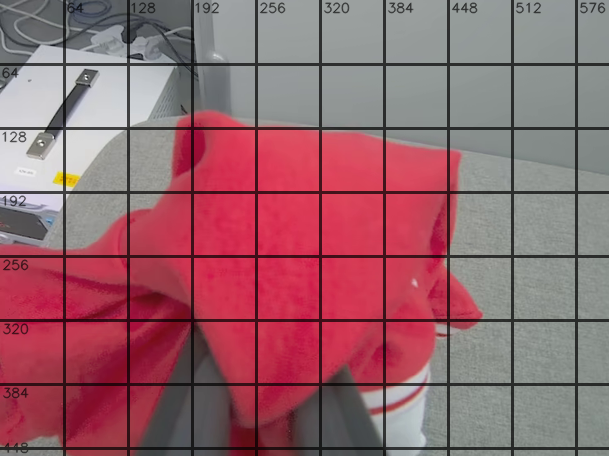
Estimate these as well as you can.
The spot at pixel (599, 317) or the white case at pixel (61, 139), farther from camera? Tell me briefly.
The white case at pixel (61, 139) sits farther back.
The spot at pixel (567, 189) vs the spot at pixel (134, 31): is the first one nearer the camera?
Yes
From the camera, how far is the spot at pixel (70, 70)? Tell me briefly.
The camera is 0.659 metres from the spot at pixel (70, 70).
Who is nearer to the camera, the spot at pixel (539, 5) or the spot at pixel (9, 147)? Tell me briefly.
the spot at pixel (539, 5)
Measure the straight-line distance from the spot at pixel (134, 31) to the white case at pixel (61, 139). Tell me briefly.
Best guess: 0.474 metres.
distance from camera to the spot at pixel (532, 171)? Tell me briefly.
Its depth is about 0.381 metres.
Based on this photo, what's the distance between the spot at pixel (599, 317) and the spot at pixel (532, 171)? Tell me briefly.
About 0.137 metres apart.
